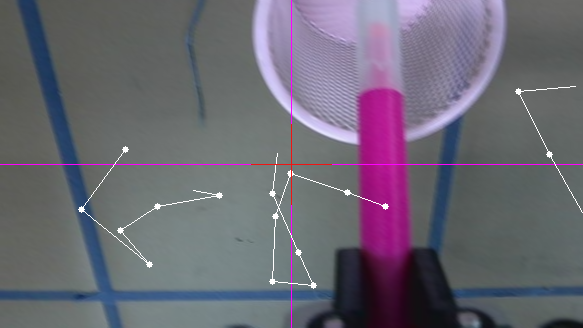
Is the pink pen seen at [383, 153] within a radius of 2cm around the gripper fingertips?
no
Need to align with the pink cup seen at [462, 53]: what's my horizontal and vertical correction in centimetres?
right by 3.5, up by 7.0
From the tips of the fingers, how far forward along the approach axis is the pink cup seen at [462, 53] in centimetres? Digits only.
5.9
